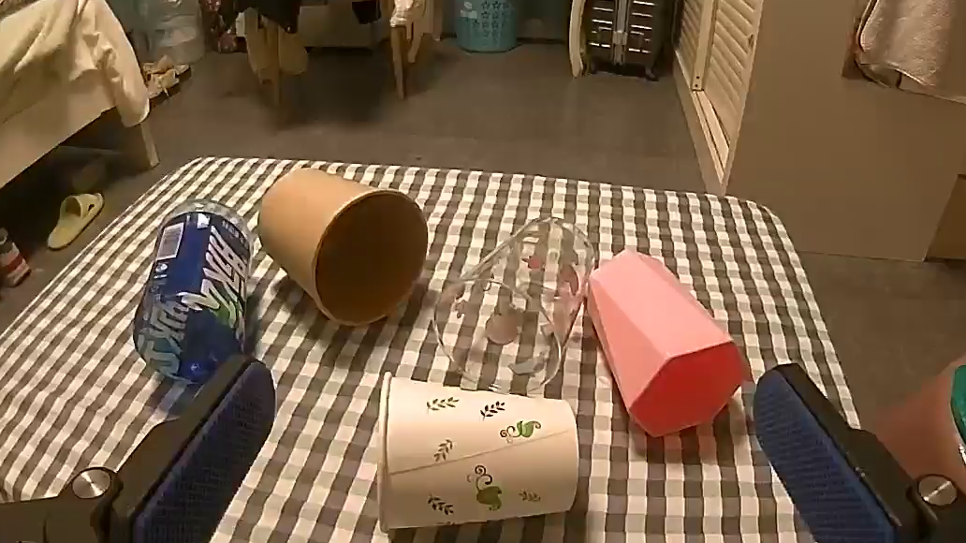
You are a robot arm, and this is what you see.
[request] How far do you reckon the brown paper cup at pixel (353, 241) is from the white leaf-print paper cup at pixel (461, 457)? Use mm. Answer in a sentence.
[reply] distance from the brown paper cup at pixel (353, 241) to the white leaf-print paper cup at pixel (461, 457) is roughly 209 mm
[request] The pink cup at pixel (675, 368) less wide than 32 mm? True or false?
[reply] False.
